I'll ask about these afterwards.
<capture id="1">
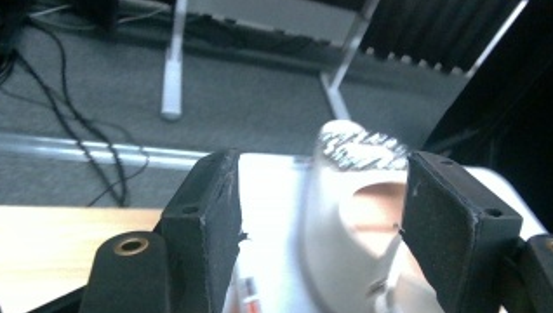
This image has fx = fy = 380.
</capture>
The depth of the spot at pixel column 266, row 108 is one hundred sixty-two centimetres.
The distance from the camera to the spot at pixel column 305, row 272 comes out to nineteen centimetres.
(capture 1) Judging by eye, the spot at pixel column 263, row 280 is eighteen centimetres from the camera.
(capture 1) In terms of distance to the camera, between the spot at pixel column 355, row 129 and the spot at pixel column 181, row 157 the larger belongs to the spot at pixel column 181, row 157.
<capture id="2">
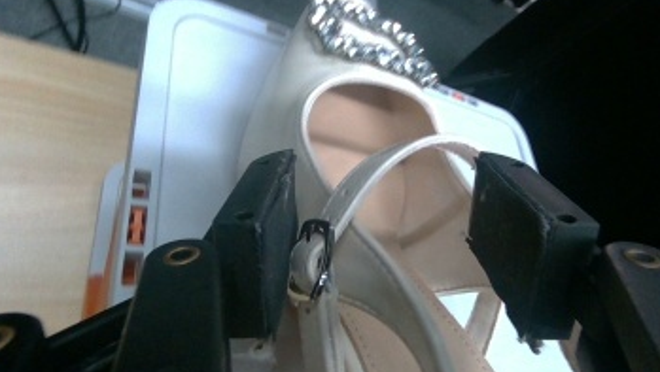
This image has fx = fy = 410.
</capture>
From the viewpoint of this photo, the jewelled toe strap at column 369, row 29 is seventeen centimetres away.
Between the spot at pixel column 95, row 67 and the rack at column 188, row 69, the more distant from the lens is the spot at pixel column 95, row 67.
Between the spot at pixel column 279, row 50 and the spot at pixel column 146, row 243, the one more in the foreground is the spot at pixel column 146, row 243.
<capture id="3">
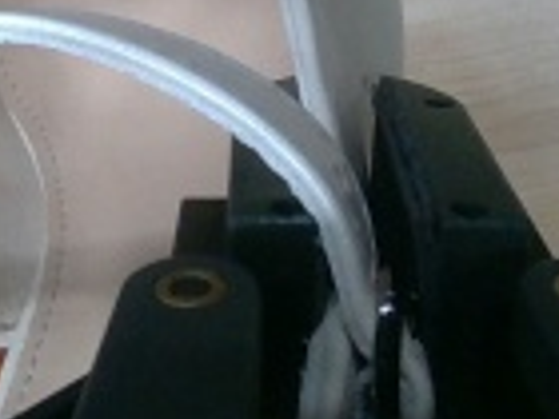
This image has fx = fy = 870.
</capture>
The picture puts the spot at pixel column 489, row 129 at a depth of twenty-six centimetres.
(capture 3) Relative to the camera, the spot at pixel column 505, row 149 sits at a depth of twenty-six centimetres.
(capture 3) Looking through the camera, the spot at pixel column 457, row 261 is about eight centimetres away.
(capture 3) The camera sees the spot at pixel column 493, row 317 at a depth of eight centimetres.
